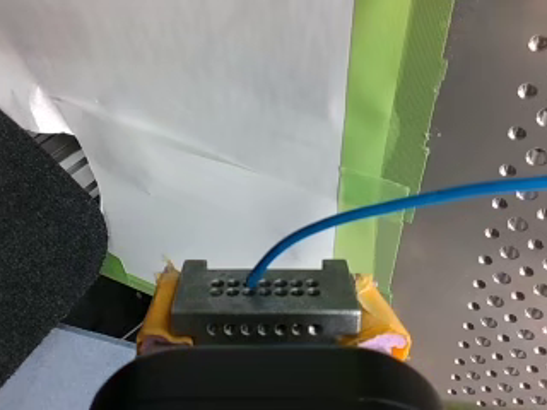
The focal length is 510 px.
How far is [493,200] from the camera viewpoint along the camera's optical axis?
0.830 ft

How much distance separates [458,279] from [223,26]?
0.192 m

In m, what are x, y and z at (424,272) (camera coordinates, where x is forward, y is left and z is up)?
(0.308, -0.089, -0.040)

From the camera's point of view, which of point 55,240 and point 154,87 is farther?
point 55,240

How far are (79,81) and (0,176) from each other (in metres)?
0.124

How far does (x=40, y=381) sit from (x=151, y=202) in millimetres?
305

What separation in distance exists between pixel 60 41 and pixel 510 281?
330mm

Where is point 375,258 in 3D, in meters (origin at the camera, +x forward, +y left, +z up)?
(0.321, -0.063, -0.034)

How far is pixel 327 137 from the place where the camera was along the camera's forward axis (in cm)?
27.8

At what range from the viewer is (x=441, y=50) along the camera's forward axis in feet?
0.716

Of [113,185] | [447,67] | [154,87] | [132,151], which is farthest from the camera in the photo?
[113,185]

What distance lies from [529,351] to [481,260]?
72 millimetres

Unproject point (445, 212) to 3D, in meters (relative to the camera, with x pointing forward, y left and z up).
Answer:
(0.271, -0.089, -0.004)

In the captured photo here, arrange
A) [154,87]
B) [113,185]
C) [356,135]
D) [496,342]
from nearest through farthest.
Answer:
[356,135]
[496,342]
[154,87]
[113,185]

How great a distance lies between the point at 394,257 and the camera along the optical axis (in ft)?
1.026

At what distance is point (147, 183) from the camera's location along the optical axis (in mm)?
417

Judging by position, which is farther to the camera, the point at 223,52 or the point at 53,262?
the point at 53,262

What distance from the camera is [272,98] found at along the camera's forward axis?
0.284 m

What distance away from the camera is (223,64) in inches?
11.43

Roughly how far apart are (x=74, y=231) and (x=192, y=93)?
0.226m

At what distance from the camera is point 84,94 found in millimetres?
396

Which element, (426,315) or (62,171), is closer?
(426,315)

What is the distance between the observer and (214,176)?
0.359m
